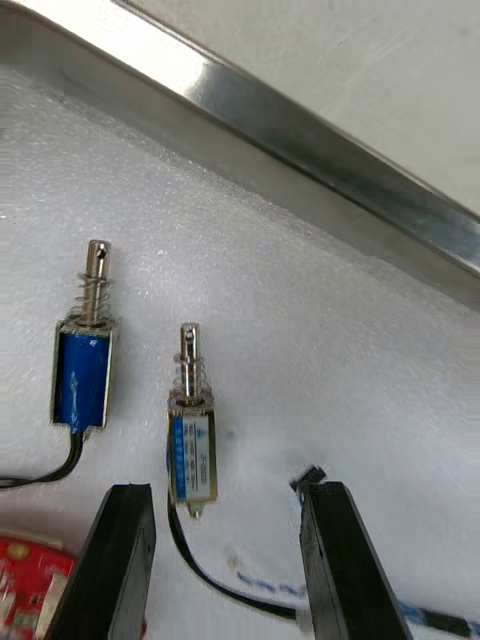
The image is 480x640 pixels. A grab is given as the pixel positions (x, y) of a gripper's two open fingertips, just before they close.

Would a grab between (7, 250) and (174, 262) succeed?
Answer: No

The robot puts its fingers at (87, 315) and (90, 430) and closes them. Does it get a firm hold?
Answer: No

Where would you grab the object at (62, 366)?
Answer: [[25, 363], [150, 386]]

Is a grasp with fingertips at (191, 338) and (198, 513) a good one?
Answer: Yes

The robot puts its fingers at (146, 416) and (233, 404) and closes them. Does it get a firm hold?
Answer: Yes

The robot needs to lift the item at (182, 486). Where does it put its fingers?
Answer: [[133, 431], [248, 425]]

